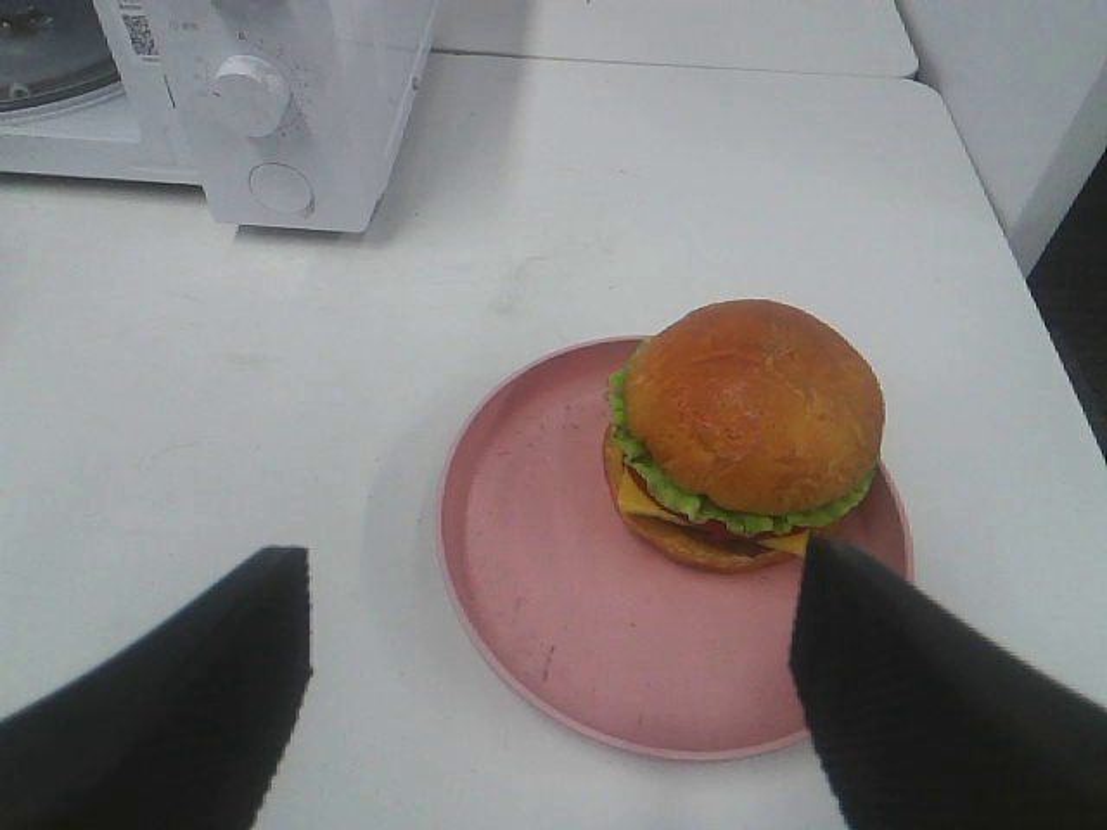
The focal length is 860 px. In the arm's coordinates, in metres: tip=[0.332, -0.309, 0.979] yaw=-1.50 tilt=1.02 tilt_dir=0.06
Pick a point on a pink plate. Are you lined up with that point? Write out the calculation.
Pink plate: at (569, 642)
Going straight down, the gripper lands: below the image
Error right in the image ~ 0.018 m
Error up in the image ~ 0.086 m
Image right, in the arm's axes = (cos(yaw), sin(yaw)) = (cos(-1.50), sin(-1.50)) = (0.071, -0.997)
Image up, in the arm's axes = (-sin(yaw), cos(yaw)) = (0.997, 0.071)
Move = error right * image right + error up * image up = 0.018 * (0.071, -0.997) + 0.086 * (0.997, 0.071) = (0.087, -0.012) m
Target = tip + move = (0.332, -0.309) + (0.087, -0.012) = (0.419, -0.321) m
Distance to move = sqrt(0.087**2 + (-0.012)**2) = 0.088 m
Lined up (within 0.02 m)? 0.088 >= 0.02, so no
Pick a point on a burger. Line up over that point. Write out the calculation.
Burger: at (749, 433)
Going straight down, the gripper lands: below the image
Error right in the image ~ 0.083 m
Error up in the image ~ 0.135 m
Image right, in the arm's axes = (cos(yaw), sin(yaw)) = (cos(-1.50), sin(-1.50)) = (0.071, -0.997)
Image up, in the arm's axes = (-sin(yaw), cos(yaw)) = (0.997, 0.071)
Move = error right * image right + error up * image up = 0.083 * (0.071, -0.997) + 0.135 * (0.997, 0.071) = (0.140, -0.073) m
Target = tip + move = (0.332, -0.309) + (0.140, -0.073) = (0.472, -0.382) m
Distance to move = sqrt(0.140**2 + (-0.073)**2) = 0.158 m
Lined up before moving (within 0.02 m)? 0.158 >= 0.02, so no
